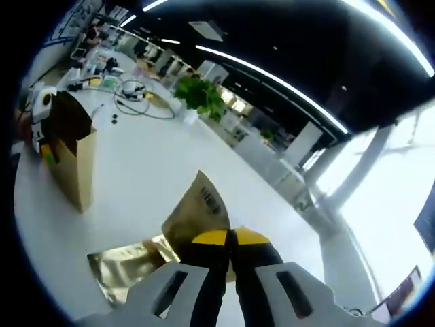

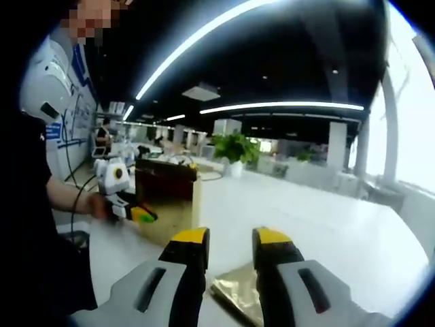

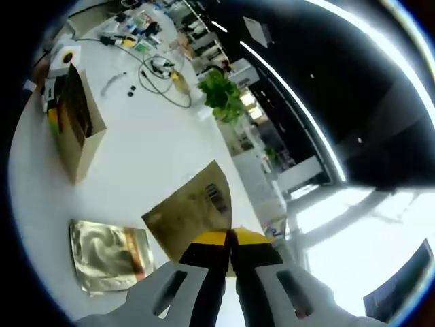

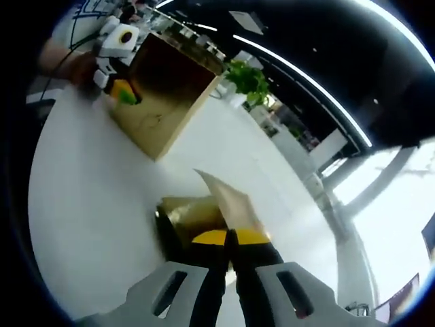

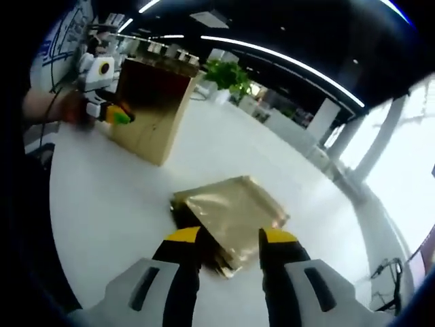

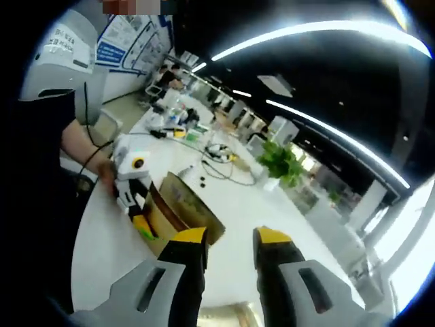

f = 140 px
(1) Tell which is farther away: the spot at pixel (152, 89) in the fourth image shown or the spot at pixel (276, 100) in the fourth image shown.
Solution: spot at pixel (276, 100) in the fourth image shown
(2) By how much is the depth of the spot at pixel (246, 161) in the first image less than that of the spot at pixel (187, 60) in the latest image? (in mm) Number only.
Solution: 3352
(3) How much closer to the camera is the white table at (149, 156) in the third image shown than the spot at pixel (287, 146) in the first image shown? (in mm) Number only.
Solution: 4865
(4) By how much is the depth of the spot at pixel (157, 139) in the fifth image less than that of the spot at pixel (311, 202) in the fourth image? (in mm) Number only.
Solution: 626
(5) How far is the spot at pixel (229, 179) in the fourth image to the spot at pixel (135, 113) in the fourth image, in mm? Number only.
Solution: 233
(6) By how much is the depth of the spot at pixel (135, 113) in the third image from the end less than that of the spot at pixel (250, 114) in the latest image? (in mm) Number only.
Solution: 5710
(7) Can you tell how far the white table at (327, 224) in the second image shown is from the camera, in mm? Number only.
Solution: 382
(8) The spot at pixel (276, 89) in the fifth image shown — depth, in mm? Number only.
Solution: 4773
